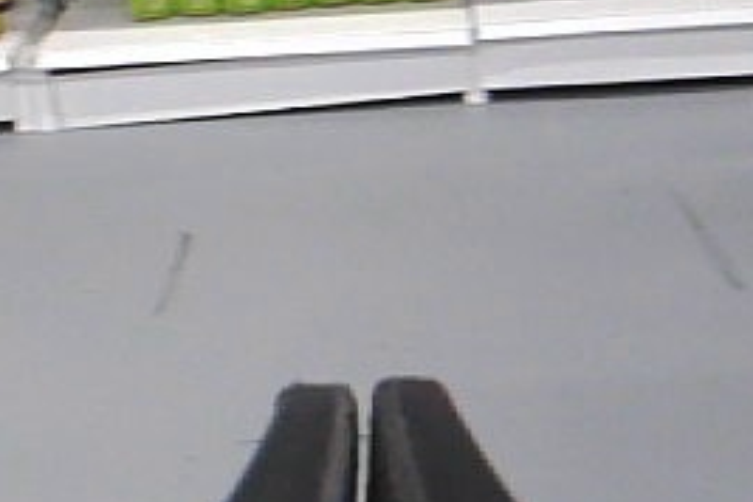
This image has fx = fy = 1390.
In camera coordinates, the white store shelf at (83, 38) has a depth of 295.9 cm.
